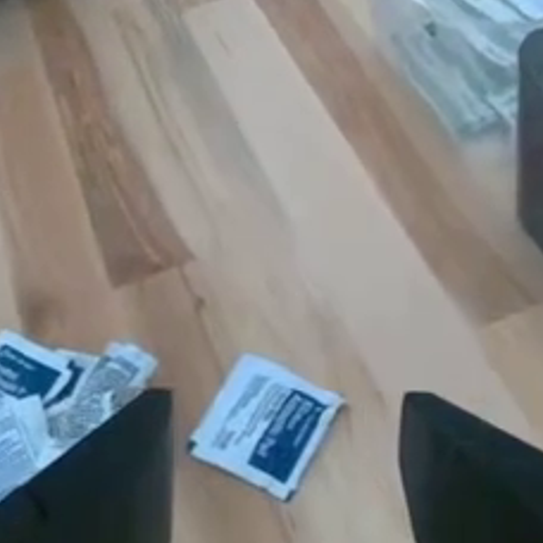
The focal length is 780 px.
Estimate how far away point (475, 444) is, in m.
0.087
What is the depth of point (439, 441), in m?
0.090
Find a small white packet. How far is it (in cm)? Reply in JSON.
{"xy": [270, 415], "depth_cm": 30.1}
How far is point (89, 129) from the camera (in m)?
0.420
